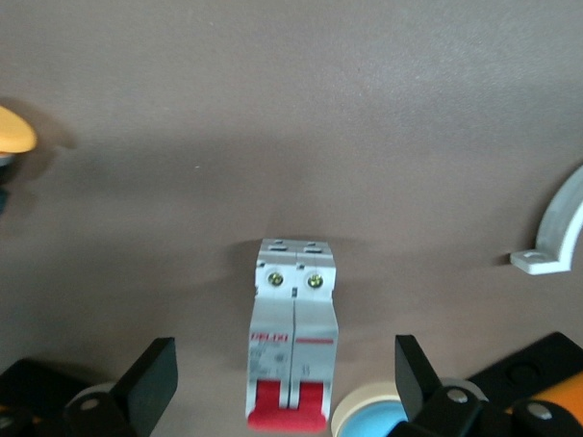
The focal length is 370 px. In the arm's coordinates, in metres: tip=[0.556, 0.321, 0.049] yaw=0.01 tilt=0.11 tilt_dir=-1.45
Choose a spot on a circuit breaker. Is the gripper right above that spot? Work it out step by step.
Circuit breaker: at (292, 361)
Going straight down, the gripper lands at: (285, 343)
Error right in the picture ~ 0.004 m
Error up in the picture ~ 0.001 m
Picture right, in the arm's axes = (cos(yaw), sin(yaw)) = (cos(0.01), sin(0.01)) = (1.000, 0.010)
Picture up, in the arm's axes = (-sin(yaw), cos(yaw)) = (-0.010, 1.000)
Move = error right * picture right + error up * picture up = 0.004 * (1.000, 0.010) + 0.001 * (-0.010, 1.000) = (0.004, 0.001) m
New position = tip + move = (0.556, 0.321) + (0.004, 0.001) = (0.560, 0.322) m
Distance to move = sqrt(0.004**2 + 0.001**2) = 0.004 m
Lined up (within 0.02 m)? 0.004 < 0.02, so yes
